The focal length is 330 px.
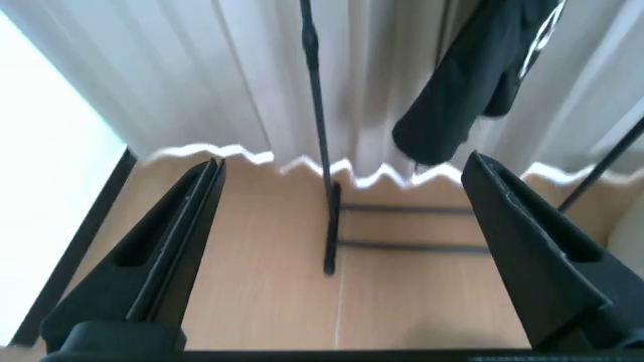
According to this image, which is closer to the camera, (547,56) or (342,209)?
(547,56)

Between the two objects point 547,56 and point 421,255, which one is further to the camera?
point 421,255

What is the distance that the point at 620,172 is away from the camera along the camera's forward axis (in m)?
1.335

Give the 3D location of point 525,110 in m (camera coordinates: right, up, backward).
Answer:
(0.723, 0.244, -1.143)

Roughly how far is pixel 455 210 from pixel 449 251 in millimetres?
192

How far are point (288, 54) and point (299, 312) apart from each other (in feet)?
2.939

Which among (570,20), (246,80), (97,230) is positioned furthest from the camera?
(97,230)

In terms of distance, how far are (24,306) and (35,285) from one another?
3.10 inches

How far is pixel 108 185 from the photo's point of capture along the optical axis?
1.628 m

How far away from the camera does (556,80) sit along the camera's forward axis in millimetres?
1026

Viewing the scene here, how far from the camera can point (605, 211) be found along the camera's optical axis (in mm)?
1291

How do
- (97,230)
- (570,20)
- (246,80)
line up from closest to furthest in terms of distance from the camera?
(570,20) → (246,80) → (97,230)

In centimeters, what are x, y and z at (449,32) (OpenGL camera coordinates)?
(36.1, 40.8, -90.8)

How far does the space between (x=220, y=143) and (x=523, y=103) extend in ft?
4.030

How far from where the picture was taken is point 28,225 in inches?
49.46

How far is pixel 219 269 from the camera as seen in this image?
1.342 metres

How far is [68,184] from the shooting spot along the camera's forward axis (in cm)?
142.7

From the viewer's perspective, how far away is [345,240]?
134.3 centimetres

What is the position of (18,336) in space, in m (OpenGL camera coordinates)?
(-1.110, -0.581, -1.206)

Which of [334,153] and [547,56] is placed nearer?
[547,56]

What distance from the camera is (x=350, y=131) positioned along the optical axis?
1.306 m

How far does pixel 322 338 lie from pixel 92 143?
1.367 metres

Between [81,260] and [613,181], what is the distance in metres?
2.334
